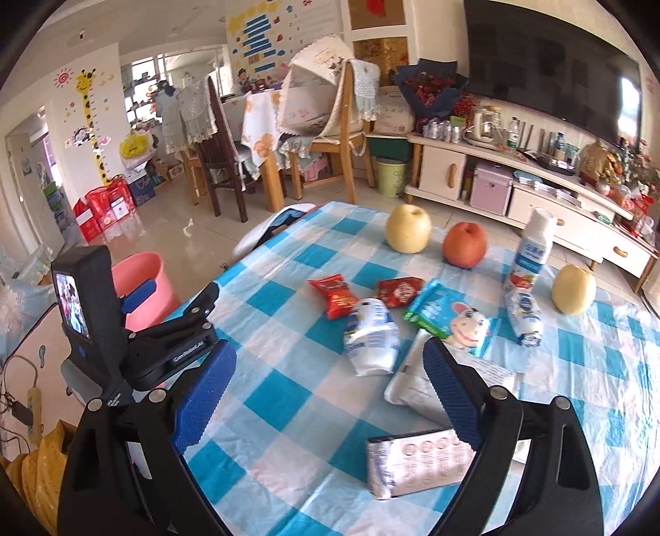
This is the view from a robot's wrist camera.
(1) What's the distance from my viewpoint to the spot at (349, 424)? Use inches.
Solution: Approx. 8.6 in.
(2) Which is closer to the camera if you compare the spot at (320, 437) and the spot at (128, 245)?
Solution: The spot at (320, 437).
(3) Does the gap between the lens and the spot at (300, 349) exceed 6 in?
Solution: Yep.
